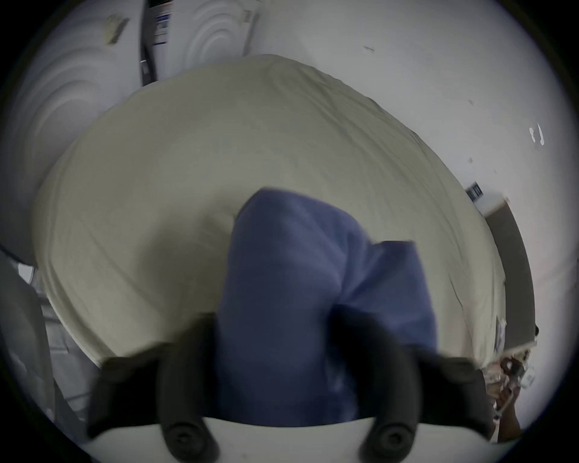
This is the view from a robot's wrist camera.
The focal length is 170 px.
<question>How much distance separates the camera from the surface at column 283, row 122? Reply in plain English.</question>
<answer>0.215m.</answer>
<question>Which is the far one, the surface at column 401, row 198 or the surface at column 418, row 163? Reply in plain English.</question>
<answer>The surface at column 418, row 163 is further.</answer>
<question>the camera and the surface at column 347, row 169 more than 0.09m apart?</question>
<answer>Yes</answer>
<question>How far from the camera would you say the surface at column 419, row 233 is? Reply in plain English.</question>
<answer>Close to 0.227m.</answer>
